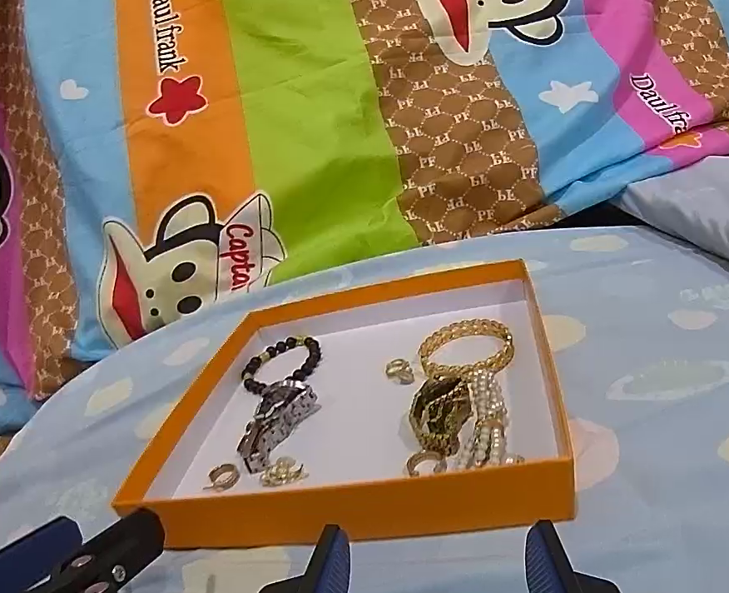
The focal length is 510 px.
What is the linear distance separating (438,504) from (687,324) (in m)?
0.200

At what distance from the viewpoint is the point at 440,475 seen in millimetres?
169

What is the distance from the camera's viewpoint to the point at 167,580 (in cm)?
19.6

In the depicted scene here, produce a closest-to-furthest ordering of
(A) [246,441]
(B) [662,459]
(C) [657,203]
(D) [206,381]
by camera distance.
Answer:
(B) [662,459]
(A) [246,441]
(D) [206,381]
(C) [657,203]

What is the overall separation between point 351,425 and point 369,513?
0.091 meters

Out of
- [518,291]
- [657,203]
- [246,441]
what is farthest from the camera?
[657,203]

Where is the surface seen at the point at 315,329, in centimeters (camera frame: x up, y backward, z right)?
(-2.4, -38.8, -3.7)

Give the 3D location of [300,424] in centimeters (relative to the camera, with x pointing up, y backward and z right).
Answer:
(-7.1, -28.6, -3.8)

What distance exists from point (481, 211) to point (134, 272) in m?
0.360

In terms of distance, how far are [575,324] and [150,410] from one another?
0.303 meters

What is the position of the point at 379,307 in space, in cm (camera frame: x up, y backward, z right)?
(-0.8, -37.4, 1.1)

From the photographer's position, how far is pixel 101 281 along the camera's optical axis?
0.520m

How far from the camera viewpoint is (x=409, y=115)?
54.2cm

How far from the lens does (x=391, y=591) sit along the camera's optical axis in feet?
0.527

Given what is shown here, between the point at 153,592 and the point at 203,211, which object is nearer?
the point at 153,592

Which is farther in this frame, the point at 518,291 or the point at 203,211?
the point at 203,211

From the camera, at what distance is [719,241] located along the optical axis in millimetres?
322

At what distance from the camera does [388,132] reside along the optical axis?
53.7cm

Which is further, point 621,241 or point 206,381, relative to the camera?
point 621,241

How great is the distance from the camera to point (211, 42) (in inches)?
21.76

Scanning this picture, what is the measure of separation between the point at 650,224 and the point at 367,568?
0.409m

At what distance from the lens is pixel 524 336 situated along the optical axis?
11.85 inches

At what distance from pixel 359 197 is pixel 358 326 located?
0.192 meters
